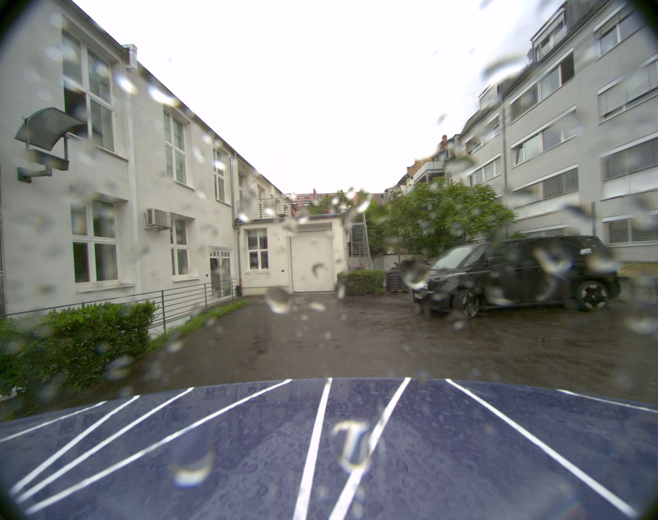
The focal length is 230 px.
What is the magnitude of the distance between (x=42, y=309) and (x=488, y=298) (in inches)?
377

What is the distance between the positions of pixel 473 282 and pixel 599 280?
2.95 metres

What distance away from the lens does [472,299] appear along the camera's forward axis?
543 cm

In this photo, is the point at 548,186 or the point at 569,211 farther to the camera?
the point at 548,186

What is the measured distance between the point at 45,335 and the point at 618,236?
60.8 feet

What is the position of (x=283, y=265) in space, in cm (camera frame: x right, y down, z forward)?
(-248, 18, 1219)

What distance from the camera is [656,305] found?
5562 millimetres

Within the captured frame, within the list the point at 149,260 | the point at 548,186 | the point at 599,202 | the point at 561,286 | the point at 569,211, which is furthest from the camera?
the point at 548,186

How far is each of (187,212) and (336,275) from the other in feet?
23.1

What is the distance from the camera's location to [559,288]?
5398mm

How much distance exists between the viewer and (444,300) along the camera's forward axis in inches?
214

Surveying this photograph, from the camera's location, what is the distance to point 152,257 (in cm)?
732

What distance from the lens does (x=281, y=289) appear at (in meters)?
12.3

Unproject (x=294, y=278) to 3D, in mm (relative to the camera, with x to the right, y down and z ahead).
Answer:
(-2010, 883, 12894)

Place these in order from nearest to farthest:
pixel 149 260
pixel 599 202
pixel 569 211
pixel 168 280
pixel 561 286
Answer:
1. pixel 561 286
2. pixel 149 260
3. pixel 168 280
4. pixel 599 202
5. pixel 569 211

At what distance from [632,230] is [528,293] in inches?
514

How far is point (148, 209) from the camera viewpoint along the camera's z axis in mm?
7241

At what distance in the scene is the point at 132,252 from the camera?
21.6 feet

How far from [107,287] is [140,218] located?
2123 mm

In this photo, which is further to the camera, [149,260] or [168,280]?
[168,280]

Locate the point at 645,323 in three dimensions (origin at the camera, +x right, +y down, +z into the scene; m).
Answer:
(6.84, 1.32, 5.02)

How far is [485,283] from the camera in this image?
17.6 feet

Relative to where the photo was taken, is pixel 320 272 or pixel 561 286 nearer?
pixel 561 286
